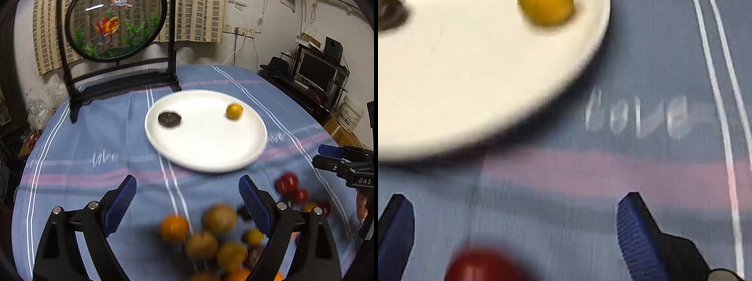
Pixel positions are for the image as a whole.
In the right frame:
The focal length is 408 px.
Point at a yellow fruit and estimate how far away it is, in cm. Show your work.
Pixel: (547, 1)
Opposite edges: (518, 2), (574, 2)
Span in pixels = 574 - 518 = 56 px
Real span: about 4.2 cm
Distance from the camera = focal length * real span / span in pixels = 408 * 4.2 / 56 = 30.6 cm
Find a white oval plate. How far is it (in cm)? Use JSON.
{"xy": [424, 103], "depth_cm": 28.0}
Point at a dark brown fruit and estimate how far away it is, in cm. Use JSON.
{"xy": [383, 10], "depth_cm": 33.8}
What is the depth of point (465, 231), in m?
0.212
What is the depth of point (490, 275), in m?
0.159
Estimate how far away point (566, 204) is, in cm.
21.0
